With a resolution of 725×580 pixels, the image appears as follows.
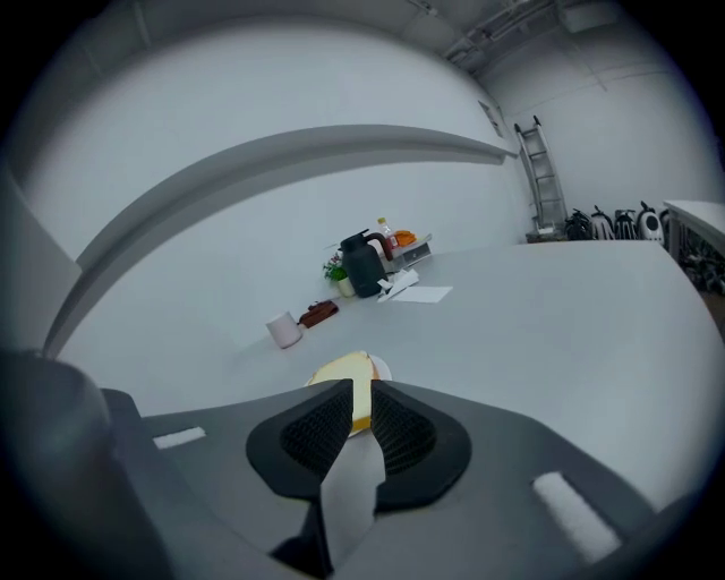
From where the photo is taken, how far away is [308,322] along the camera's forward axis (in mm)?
573

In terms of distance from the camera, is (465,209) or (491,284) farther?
(465,209)

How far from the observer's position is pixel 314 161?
27.29 inches

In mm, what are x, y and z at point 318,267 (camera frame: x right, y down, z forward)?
(-195, -102, 739)

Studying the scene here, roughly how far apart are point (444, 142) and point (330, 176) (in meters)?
1.034

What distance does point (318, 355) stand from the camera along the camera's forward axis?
0.365 metres

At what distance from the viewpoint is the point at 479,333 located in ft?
0.723

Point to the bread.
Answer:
[344,367]

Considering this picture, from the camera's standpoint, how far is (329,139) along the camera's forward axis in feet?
2.146

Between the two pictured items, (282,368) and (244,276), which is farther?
(244,276)

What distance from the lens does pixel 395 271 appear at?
0.636m

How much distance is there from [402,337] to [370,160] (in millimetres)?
957

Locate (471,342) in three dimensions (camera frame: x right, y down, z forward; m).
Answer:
(0.154, 0.073, 0.214)

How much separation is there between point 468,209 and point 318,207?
118.7 cm

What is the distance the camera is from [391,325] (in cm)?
35.9

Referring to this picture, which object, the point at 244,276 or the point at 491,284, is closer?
the point at 491,284

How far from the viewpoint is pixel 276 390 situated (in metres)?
0.292

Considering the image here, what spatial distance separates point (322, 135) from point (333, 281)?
0.680 metres
